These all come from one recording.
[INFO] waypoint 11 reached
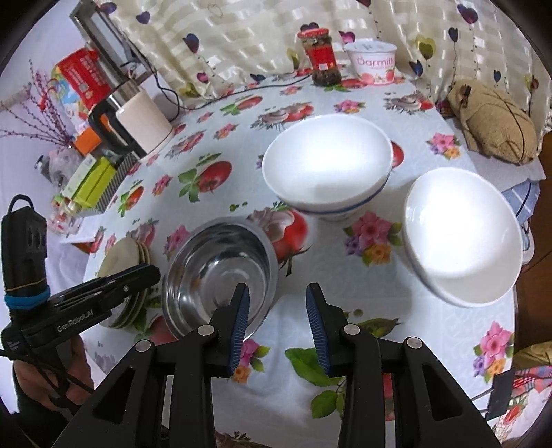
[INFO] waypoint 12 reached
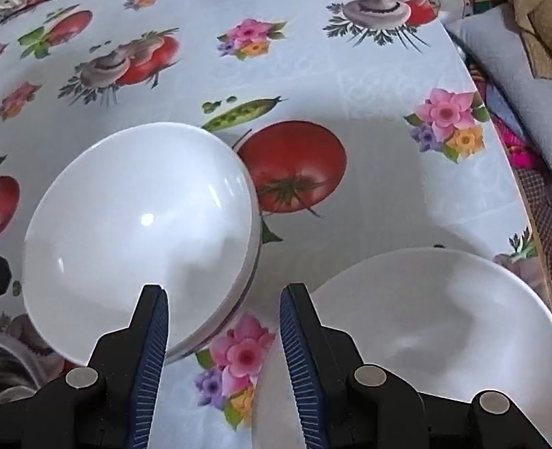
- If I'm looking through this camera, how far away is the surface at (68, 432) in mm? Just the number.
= 60
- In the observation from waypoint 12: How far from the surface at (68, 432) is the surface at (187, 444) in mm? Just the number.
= 142
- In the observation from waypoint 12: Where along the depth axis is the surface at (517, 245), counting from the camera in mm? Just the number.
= 190
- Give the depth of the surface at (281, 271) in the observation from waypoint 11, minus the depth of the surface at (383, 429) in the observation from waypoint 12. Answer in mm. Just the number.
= 135
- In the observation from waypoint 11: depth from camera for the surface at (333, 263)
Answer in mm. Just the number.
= 187
